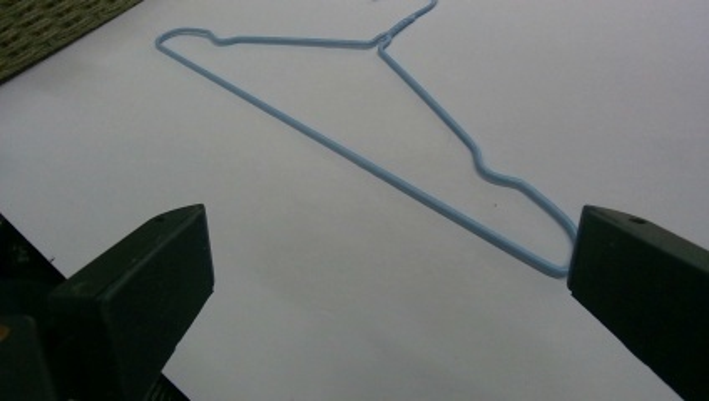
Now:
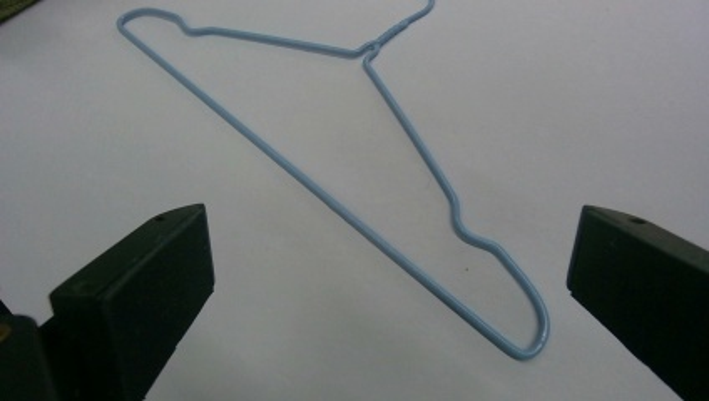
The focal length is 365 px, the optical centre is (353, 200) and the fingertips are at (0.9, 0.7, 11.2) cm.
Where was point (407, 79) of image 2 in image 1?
[419, 59]
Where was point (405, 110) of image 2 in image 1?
[421, 83]
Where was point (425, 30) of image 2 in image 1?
[432, 22]
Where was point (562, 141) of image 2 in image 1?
[570, 94]
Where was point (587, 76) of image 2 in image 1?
[586, 44]
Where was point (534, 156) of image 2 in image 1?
[545, 108]
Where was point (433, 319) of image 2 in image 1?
[469, 250]
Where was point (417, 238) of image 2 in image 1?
[444, 183]
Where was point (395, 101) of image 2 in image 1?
[410, 76]
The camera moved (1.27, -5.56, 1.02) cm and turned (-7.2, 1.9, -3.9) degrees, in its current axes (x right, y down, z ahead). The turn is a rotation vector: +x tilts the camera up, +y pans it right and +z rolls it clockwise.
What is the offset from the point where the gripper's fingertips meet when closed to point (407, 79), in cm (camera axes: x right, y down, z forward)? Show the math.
In image 1: (419, 59)
Lens distortion: small
Corrected for the turn = (419, 59) rotated by (7.2, -1.9, 3.9) degrees = (422, 9)
Disparity in y = 9 - 79 = -70 px
Pixels from centre = 9 - 200 = -191 px
Depth = (focal length · move down - pixels from centre · move ahead) / disparity = (365 · (-5.56) - (-191) · 1.02) / (-70) = (-2029.4 - (-194.82)) / (-70) = -1834.58 / (-70) = 26.2 cm
Right of the camera = (x - centre x) · depth / focal length = (407 - 353) · 26.2 / 365 = 3.9 cm
Down from the camera = (y - centre y) · depth / focal length = (79 - 200) · 26.2 / 365 = -8.7 cm
From the fingertips = (right, down, depth) - fingertips = (3.9, -8.7, 26.2) - (0.9, 0.7, 11.2) = (3.0, -9.4, 15.0) cm
Is that point where the fingertips would close? no
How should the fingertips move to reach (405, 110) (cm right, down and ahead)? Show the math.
In image 1: (421, 83)
Lens distortion: small
Corrected for the turn = (421, 83) rotated by (7.2, -1.9, 3.9) degrees = (421, 36)
Disparity in y = 36 - 110 = -74 px
Pixels from centre = 36 - 200 = -164 px
Depth = (focal length · move down - pixels from centre · move ahead) / disparity = (365 · (-5.56) - (-164) · 1.02) / (-74) = (-2029.4 - (-167.28)) / (-74) = -1862.12 / (-74) = 25.2 cm
Right of the camera = (x - centre x) · depth / focal length = (405 - 353) · 25.2 / 365 = 3.6 cm
Down from the camera = (y - centre y) · depth / focal length = (110 - 200) · 25.2 / 365 = -6.2 cm
From the fingertips = (right, down, depth) - fingertips = (3.6, -6.2, 25.2) - (0.9, 0.7, 11.2) = (2.7, -6.9, 14.0) cm
Is that point where the fingertips would close? no
